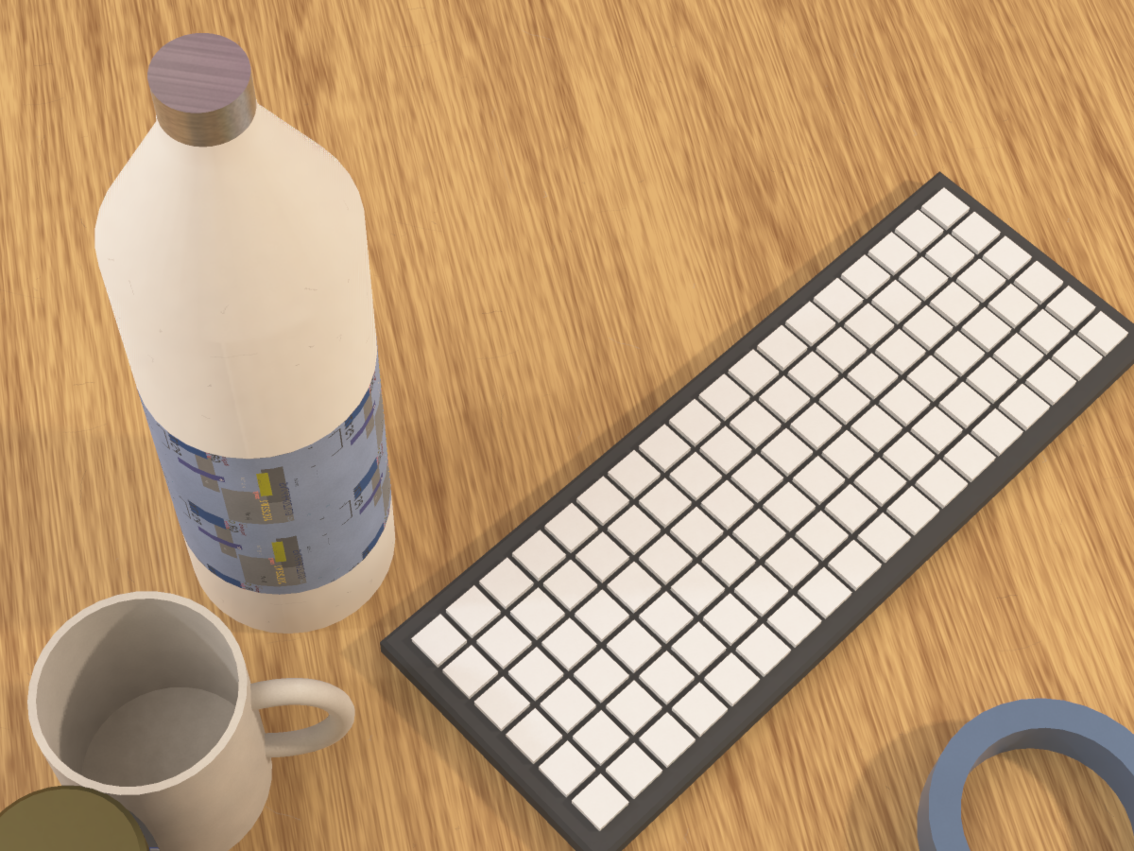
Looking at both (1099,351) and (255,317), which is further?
(1099,351)

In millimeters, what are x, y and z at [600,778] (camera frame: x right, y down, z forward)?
(13, 141, 769)

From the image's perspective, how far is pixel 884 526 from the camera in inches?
32.65

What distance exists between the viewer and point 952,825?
75.8 centimetres

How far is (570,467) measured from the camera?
0.857 m

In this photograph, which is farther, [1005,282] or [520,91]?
[520,91]

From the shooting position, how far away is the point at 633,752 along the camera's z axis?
775mm

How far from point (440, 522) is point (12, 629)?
186mm

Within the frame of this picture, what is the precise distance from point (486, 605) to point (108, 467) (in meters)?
0.183

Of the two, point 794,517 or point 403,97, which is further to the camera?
point 403,97

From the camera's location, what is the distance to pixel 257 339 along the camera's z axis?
0.613 metres

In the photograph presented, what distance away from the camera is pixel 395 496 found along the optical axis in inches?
33.35

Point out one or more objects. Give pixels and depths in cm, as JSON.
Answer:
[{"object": "mug", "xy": [165, 714], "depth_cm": 79.0}, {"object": "bottle", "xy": [252, 344], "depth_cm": 61.5}]

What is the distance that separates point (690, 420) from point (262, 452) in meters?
0.239

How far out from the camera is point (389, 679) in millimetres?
805

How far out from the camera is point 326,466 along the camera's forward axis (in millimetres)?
702

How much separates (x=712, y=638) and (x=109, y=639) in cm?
24.4

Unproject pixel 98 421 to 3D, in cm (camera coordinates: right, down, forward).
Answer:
(-20.9, -0.2, 86.0)
